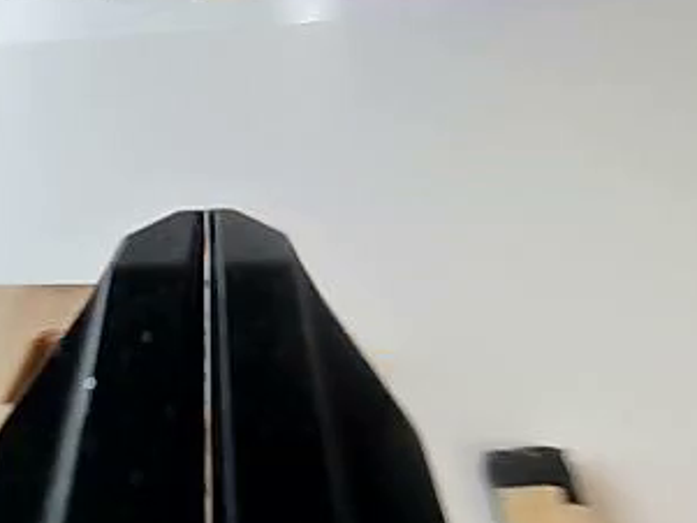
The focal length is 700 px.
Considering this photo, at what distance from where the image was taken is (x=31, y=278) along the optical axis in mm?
347

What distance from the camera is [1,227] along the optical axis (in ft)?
1.26

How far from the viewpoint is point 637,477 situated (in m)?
0.25

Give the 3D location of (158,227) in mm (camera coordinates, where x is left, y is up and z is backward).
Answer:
(24, 4, -87)

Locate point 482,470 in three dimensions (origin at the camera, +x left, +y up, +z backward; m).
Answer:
(-0.043, -0.070, -0.257)

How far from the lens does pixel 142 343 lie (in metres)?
0.07

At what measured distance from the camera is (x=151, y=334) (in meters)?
0.07

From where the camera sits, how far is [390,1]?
615 millimetres

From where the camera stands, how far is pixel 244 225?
0.09 metres

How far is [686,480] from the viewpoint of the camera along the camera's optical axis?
0.25m

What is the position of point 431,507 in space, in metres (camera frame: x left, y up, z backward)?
(-0.007, -0.021, -0.064)

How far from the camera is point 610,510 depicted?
0.25 metres
